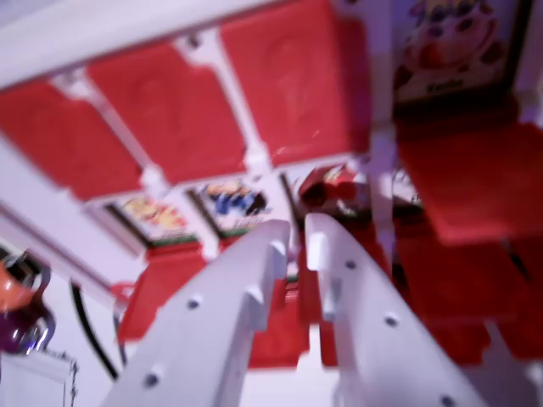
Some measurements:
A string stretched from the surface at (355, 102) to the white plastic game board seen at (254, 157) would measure 28 mm.
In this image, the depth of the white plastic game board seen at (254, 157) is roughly 77 mm.
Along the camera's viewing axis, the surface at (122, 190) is 88 mm out.
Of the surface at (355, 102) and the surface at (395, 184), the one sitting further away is the surface at (395, 184).
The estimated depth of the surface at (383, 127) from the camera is 69 mm.
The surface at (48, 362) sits 188 mm from the camera.
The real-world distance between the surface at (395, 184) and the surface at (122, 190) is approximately 83 mm.
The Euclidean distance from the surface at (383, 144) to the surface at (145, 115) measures 57 mm.
